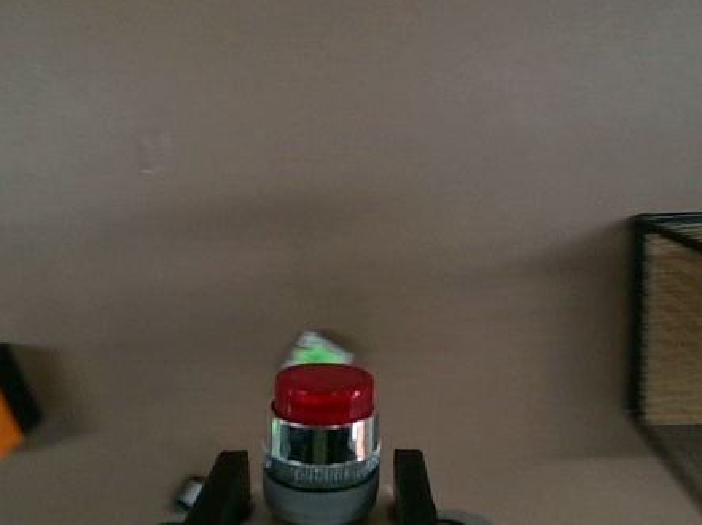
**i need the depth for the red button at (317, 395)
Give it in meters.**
Approximately 0.136 m.

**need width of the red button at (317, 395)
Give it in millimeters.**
I'd say 22 mm.

